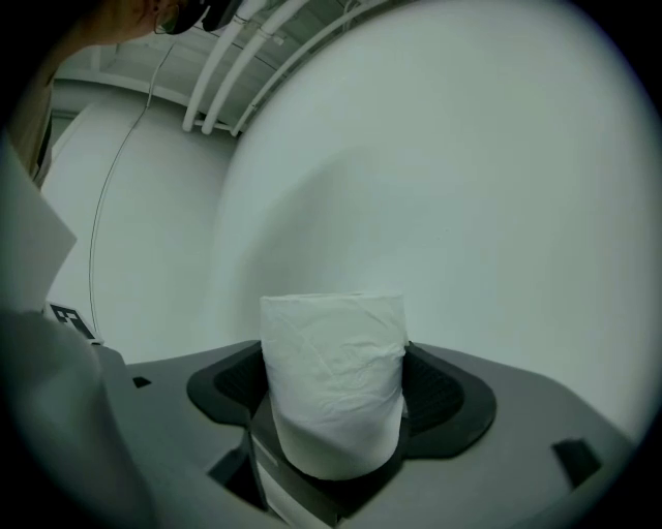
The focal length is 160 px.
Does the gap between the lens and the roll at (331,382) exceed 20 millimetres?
Yes
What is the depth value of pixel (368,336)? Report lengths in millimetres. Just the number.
62
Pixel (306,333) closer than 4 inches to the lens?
Yes
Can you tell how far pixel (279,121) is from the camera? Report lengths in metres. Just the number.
0.399
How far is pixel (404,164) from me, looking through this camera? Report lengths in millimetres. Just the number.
127
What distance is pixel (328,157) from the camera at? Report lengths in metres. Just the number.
0.202
